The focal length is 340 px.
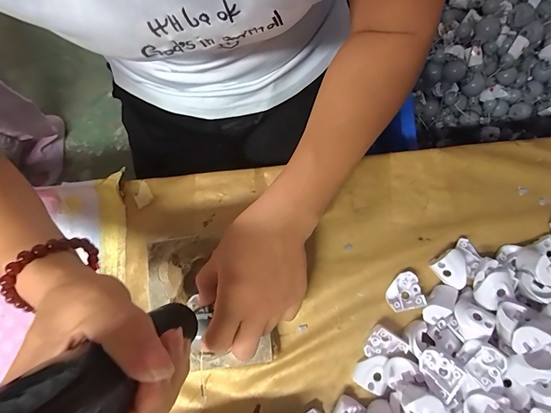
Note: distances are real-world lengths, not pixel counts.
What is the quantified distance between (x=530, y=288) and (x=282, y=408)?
243 mm

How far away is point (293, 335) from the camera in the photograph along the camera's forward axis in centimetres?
31.3

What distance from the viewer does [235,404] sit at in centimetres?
30.7

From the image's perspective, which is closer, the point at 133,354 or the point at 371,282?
the point at 133,354

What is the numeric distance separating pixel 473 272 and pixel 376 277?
8.9cm

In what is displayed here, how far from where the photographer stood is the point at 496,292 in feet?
0.905

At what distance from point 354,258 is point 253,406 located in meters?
0.162

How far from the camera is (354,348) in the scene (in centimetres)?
30.7

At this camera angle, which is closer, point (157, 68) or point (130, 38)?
point (130, 38)

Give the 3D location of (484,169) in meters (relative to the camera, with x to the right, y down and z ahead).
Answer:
(0.211, -0.037, 0.324)

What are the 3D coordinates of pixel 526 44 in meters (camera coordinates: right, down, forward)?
(0.438, -0.283, 0.553)

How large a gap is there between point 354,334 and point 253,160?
0.232m

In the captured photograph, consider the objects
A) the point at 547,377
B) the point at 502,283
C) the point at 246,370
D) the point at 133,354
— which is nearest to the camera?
the point at 133,354

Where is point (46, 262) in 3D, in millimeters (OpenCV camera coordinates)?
(-137, 34, 216)

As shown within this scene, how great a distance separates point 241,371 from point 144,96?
1.029 ft

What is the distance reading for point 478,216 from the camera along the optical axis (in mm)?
316

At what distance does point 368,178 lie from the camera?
33.6 cm

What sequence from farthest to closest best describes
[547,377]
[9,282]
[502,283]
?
[502,283]
[547,377]
[9,282]

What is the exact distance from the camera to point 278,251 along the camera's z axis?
0.793ft

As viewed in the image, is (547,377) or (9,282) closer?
(9,282)

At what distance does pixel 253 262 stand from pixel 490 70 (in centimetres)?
60.7

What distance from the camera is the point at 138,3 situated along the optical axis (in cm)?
20.8

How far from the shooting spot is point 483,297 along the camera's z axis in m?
0.281
